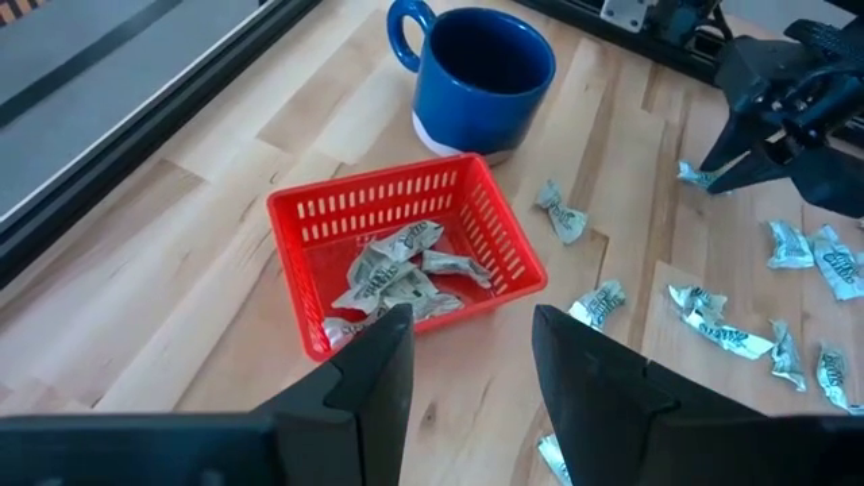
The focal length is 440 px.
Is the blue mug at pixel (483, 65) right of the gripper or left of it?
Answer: right
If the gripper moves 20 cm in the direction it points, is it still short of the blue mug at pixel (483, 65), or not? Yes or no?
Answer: yes
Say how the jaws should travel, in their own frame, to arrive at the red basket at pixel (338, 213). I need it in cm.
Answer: left: 7.9, down: 2.7, forward: 19.9
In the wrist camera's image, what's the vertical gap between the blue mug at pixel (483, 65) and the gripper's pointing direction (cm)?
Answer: up: 7.5
